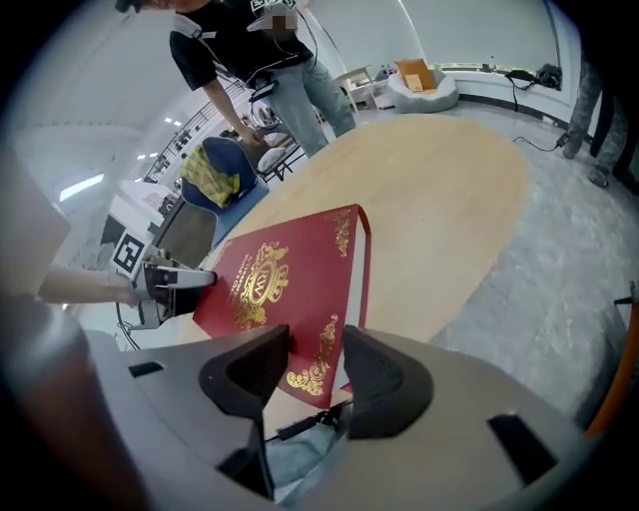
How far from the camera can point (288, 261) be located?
142mm

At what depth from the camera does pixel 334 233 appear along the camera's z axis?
13.6 cm

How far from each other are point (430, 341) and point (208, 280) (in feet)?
0.955

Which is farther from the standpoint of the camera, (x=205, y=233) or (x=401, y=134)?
(x=205, y=233)

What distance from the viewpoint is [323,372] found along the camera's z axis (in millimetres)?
94

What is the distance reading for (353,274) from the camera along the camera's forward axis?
0.119 metres

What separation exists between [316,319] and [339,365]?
39 mm

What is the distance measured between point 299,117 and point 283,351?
90.7 centimetres

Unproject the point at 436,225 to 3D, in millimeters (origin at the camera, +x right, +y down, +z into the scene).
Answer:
(131, -32, 141)

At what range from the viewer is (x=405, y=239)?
0.509ft

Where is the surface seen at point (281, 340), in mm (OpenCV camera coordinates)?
(-27, 62, 96)

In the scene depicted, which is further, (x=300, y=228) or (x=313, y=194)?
(x=313, y=194)

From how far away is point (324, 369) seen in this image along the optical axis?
94 millimetres

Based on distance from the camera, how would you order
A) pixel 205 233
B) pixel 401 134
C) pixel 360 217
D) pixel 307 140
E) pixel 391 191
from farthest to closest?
pixel 205 233 → pixel 307 140 → pixel 401 134 → pixel 391 191 → pixel 360 217

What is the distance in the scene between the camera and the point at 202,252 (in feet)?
4.977

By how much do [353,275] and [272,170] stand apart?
103.2 centimetres

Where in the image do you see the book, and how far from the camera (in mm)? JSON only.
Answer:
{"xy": [269, 279], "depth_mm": 142}

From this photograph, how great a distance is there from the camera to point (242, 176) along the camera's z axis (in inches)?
31.41
